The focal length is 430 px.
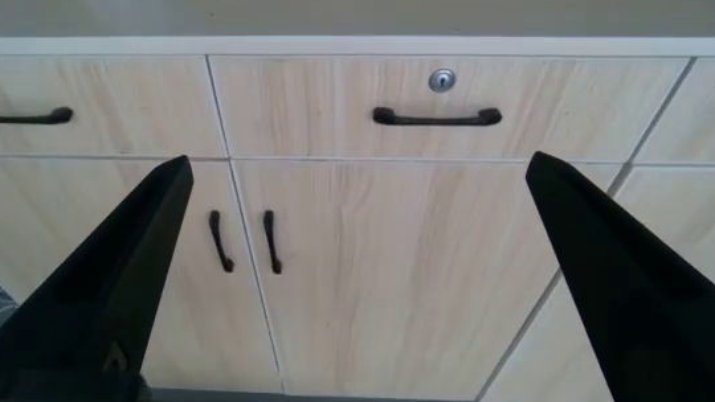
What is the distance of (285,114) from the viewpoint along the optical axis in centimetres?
38.7

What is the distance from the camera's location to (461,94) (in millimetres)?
384

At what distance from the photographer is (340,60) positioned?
1.143 feet

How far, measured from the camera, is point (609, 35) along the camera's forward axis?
0.355 meters

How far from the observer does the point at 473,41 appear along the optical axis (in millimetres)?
344

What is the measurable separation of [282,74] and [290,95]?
0.022 m

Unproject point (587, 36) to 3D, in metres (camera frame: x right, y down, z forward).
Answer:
(0.184, -0.133, 0.352)

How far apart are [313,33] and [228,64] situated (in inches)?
2.94

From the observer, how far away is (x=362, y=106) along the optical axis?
0.385 m

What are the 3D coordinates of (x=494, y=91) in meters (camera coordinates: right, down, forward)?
(0.120, -0.096, 0.385)

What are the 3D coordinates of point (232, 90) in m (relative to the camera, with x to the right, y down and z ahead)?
(-0.109, -0.095, 0.363)

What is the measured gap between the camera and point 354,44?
33.7cm

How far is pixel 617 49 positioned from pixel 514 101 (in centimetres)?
8.7

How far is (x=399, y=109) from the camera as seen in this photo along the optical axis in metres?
0.391

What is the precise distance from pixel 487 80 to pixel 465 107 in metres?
0.032

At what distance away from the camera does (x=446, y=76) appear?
36.9 centimetres
